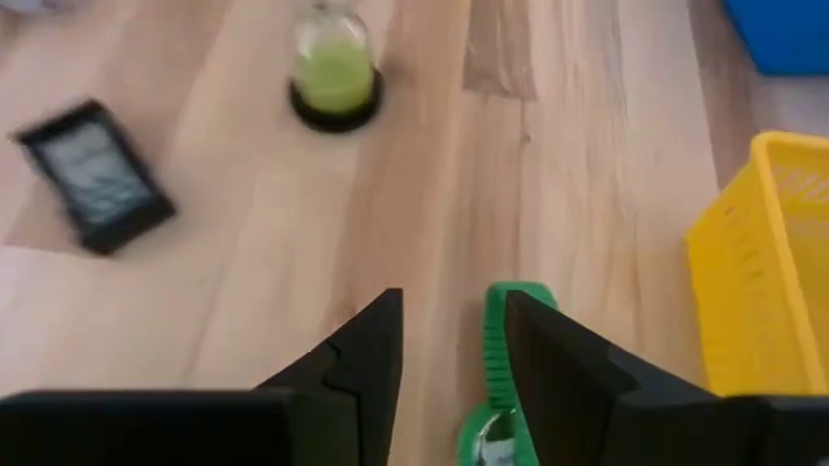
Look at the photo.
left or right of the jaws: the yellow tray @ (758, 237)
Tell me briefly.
Measured against the claw, the yellow tray @ (758, 237) lies right.
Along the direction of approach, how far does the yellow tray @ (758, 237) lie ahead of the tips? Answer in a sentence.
Projected onto the approach axis, the distance from the fingertips to the yellow tray @ (758, 237) comes to 0.035 m.
